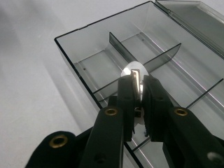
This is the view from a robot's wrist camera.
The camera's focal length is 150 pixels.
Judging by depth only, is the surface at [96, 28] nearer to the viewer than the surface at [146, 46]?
yes
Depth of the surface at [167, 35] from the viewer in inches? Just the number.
7.2
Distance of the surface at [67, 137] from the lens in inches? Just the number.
2.4
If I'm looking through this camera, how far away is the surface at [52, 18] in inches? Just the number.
9.0
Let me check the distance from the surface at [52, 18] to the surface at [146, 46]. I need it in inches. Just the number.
5.7
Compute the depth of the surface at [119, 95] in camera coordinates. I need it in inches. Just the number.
3.2
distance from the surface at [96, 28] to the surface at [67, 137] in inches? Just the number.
5.0
